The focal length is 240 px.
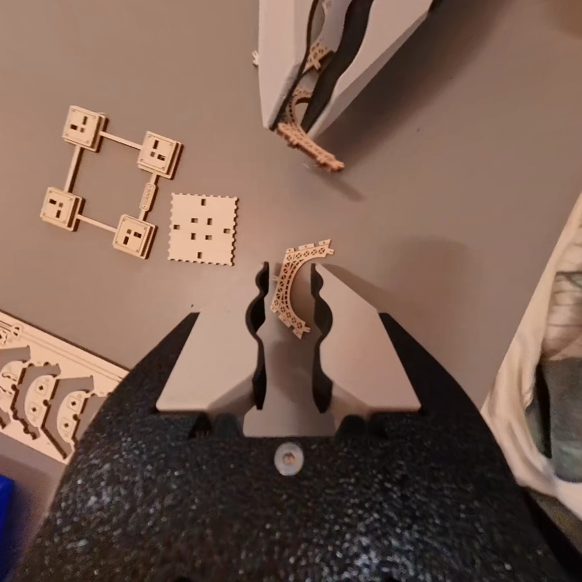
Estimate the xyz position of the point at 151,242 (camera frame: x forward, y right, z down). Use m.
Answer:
(0.175, -0.100, -0.034)

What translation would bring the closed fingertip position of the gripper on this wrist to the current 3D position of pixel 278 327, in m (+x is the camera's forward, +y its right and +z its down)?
(0.018, -0.009, 0.040)

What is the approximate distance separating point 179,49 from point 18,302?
21.9cm

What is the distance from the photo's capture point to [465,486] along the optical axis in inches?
1.94

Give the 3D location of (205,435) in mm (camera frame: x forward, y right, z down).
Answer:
(64, -22, 37)

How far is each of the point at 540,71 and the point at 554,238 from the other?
0.099m

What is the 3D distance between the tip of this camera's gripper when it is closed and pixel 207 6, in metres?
0.184

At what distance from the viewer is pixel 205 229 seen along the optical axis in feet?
0.553

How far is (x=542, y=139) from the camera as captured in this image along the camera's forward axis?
148mm

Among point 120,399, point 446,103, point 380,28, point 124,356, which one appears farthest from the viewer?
point 124,356

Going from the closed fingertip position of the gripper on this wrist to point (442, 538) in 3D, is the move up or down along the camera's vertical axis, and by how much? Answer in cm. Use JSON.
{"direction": "down", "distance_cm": 5.5}

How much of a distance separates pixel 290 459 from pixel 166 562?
0.082 feet

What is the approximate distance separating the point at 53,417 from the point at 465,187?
1.111 ft

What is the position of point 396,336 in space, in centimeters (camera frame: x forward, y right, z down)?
(8.5, 3.7, 1.6)

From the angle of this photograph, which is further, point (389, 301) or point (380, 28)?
point (389, 301)

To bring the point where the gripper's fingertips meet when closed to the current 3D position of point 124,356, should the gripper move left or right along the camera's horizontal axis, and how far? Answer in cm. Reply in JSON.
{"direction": "left", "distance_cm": 12.4}

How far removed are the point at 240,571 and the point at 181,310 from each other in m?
0.158

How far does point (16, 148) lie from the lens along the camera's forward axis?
18.1cm

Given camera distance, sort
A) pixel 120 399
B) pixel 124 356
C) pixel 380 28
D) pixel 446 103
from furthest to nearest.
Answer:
pixel 124 356 → pixel 446 103 → pixel 380 28 → pixel 120 399

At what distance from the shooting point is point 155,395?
0.216 feet

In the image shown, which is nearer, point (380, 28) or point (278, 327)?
point (380, 28)

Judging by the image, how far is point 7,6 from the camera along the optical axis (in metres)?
0.175

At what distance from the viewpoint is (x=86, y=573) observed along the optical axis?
3.7 cm

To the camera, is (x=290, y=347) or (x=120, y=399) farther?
(x=290, y=347)

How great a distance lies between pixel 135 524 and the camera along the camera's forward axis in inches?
1.63

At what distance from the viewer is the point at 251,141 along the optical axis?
0.165 m

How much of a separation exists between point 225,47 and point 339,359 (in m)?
0.212
